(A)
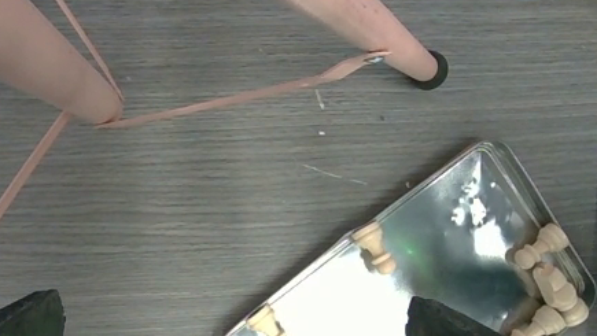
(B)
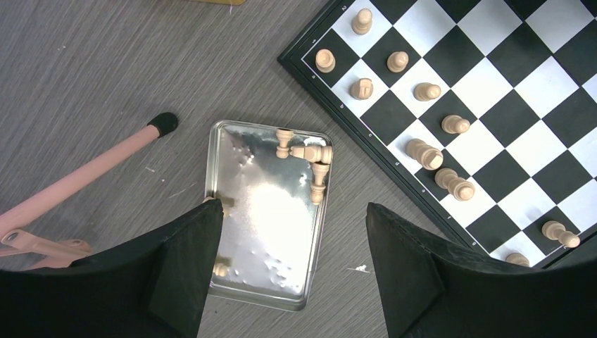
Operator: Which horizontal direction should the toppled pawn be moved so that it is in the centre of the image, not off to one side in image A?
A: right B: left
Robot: B: left
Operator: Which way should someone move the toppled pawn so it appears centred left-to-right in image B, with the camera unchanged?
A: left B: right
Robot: A: left
